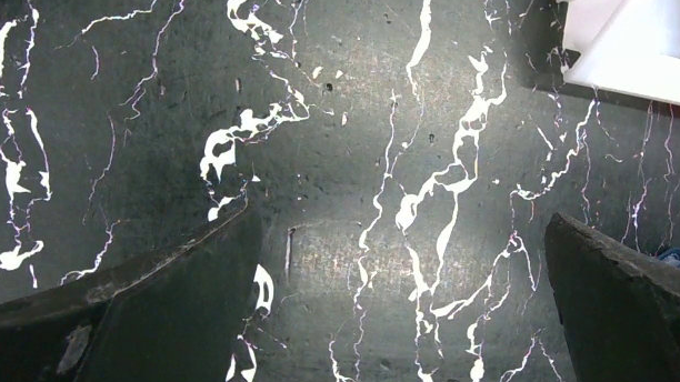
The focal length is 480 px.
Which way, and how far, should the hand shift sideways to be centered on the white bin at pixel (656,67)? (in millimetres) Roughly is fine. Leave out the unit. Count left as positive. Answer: -138
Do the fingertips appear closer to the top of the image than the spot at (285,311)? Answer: yes
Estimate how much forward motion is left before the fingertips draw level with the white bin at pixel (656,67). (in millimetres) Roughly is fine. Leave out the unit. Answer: 123
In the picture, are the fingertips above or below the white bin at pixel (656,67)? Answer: below
